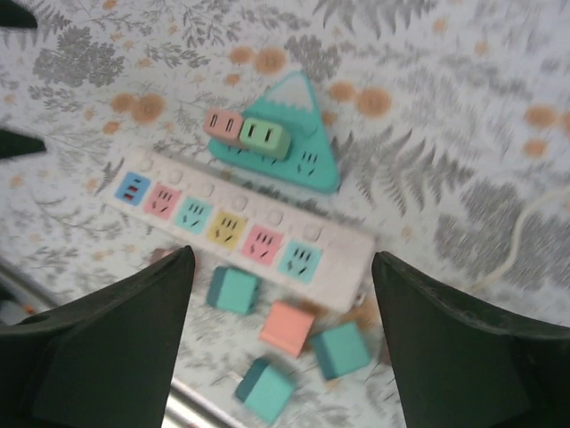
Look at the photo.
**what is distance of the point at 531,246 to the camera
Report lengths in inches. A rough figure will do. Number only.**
13

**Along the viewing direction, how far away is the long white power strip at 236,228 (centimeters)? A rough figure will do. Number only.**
36

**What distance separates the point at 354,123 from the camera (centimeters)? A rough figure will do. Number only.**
41

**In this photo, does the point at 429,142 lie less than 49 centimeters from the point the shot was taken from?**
Yes.

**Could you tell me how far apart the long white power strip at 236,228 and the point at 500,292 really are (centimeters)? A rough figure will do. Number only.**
26

